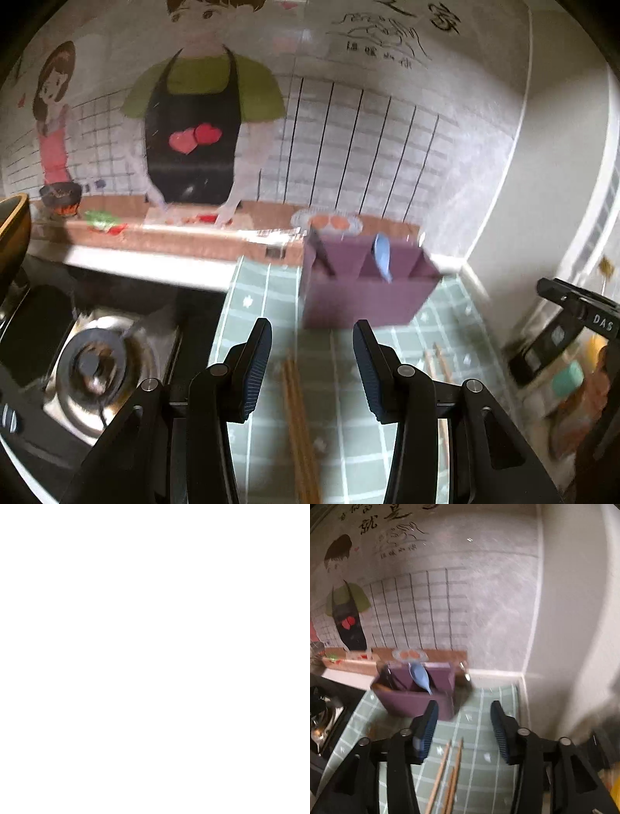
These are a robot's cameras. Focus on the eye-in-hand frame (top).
<question>Tell me how far into the scene pixel (x=489, y=261) sits, measured from the camera.</question>
<answer>369 millimetres</answer>
<question>Let me know the depth of the green worktop @ (x=349, y=426).</question>
<answer>223 millimetres</answer>
<question>What is the true 3D distance from the green worktop @ (x=349, y=426) to pixel (x=344, y=139)?</question>
<answer>369 millimetres</answer>
<question>Ranking pixel (x=177, y=388) and pixel (x=232, y=284) by distance from the camera, which comes out farther?</question>
<answer>pixel (x=232, y=284)</answer>
<question>Depth estimate for the purple holder @ (x=369, y=298), please.</question>
<answer>290 millimetres</answer>
<question>Of pixel (x=125, y=202) and pixel (x=137, y=157), is the latter farther from the camera? (yes/no)</question>
<answer>no</answer>
<question>Which is at a greater distance from the camera, pixel (x=344, y=139) or pixel (x=438, y=197)?</question>
<answer>pixel (x=438, y=197)</answer>
<question>Let me check the distance from the purple holder @ (x=369, y=298) to pixel (x=137, y=157).</question>
<answer>422 millimetres</answer>
